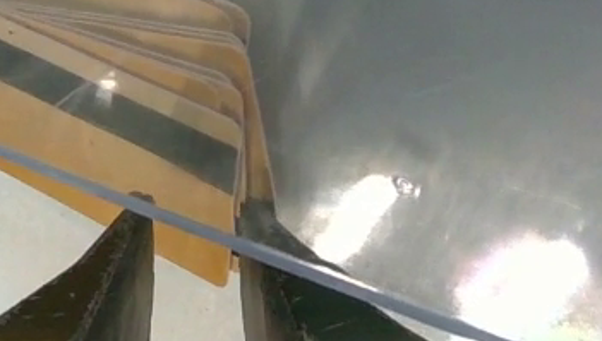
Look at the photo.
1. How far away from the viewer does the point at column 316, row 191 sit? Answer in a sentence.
The point at column 316, row 191 lies at roughly 153 millimeters from the camera.
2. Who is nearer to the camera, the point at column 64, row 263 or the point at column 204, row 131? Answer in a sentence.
Of the point at column 64, row 263 and the point at column 204, row 131, the shallower in depth is the point at column 204, row 131.
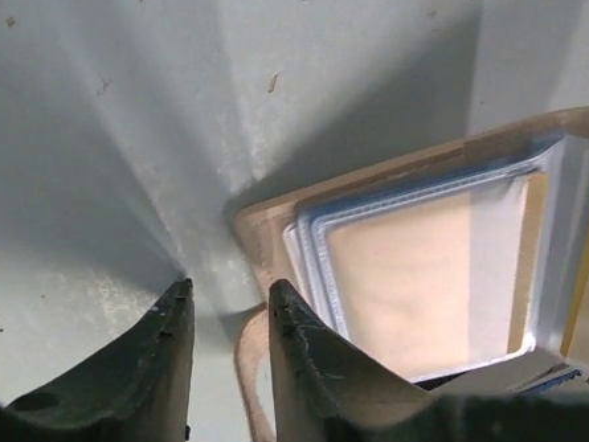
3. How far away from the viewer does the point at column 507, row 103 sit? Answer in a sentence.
The point at column 507, row 103 lies at roughly 163 millimeters from the camera.
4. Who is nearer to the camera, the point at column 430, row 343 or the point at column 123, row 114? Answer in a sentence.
Of the point at column 430, row 343 and the point at column 123, row 114, the shallower in depth is the point at column 123, row 114.
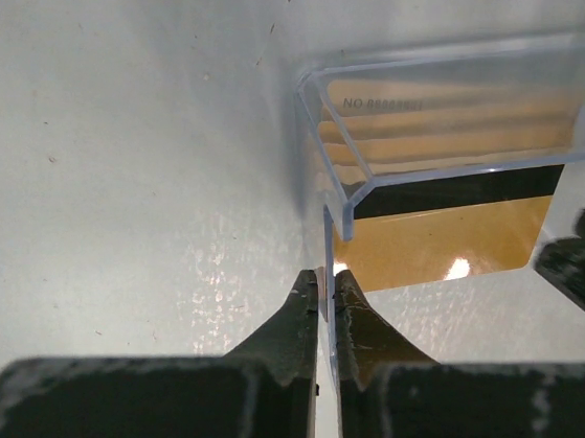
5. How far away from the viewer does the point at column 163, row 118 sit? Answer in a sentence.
The point at column 163, row 118 lies at roughly 129 millimeters from the camera.
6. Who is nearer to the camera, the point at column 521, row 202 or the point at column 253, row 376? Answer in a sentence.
Of the point at column 521, row 202 and the point at column 253, row 376, the shallower in depth is the point at column 253, row 376.
